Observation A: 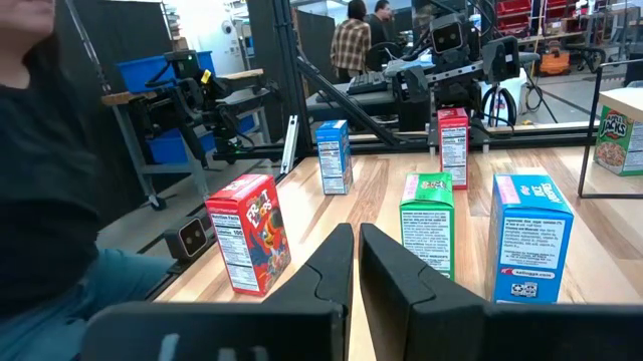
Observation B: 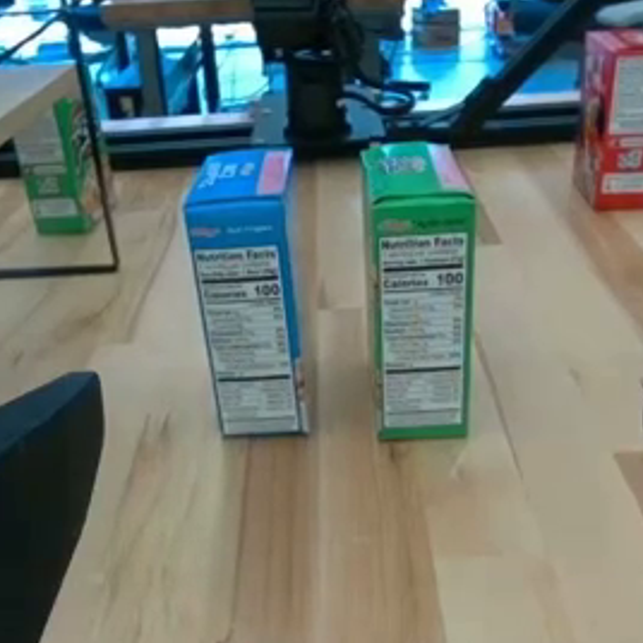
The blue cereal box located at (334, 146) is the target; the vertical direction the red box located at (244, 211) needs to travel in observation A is up.
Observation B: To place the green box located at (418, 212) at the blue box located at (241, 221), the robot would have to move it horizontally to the left in the image.
